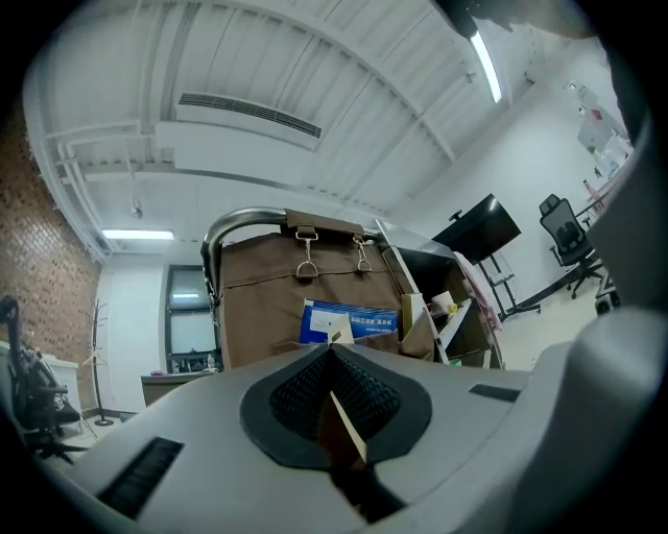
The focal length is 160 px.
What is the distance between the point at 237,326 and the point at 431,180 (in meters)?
4.09

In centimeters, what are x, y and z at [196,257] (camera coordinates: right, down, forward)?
(-257.1, -14.7, 245.8)

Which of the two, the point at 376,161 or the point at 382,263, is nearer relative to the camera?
the point at 382,263

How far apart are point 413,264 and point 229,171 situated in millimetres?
1976

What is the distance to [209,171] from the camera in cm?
133.2

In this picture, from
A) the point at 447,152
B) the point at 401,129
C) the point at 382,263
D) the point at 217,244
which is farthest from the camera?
the point at 447,152

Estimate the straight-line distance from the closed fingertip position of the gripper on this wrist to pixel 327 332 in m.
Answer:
0.04

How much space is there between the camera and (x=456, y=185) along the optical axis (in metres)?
2.46

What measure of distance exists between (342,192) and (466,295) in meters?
2.54

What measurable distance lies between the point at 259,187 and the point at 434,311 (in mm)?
2216

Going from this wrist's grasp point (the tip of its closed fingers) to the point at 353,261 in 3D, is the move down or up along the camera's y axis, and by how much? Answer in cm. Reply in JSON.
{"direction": "up", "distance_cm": 5.9}

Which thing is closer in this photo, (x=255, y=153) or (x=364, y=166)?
(x=255, y=153)

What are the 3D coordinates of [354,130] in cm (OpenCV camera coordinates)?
(29.8, -178.6, 171.2)

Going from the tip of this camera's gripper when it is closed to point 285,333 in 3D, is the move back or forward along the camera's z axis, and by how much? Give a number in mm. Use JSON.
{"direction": "forward", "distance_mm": 50}

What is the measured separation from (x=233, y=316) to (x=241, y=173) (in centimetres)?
197.6

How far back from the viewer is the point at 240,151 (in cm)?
126.6

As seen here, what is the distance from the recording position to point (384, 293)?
267 millimetres

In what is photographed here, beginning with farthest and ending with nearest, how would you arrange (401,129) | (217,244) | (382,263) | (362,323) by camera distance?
(401,129) > (382,263) > (217,244) > (362,323)

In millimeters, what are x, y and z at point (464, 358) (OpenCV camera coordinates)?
(738, 521, 643)

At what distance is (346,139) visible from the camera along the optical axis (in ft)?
5.91

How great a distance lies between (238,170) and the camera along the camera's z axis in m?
1.45

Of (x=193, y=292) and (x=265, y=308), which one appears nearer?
(x=265, y=308)

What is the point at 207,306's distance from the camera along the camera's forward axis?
239.9cm

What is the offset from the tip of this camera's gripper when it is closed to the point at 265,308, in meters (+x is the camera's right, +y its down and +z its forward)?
(-0.083, -0.004, 0.057)

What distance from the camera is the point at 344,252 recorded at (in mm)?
257

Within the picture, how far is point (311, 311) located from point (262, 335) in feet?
0.20

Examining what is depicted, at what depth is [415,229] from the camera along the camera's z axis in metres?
3.08
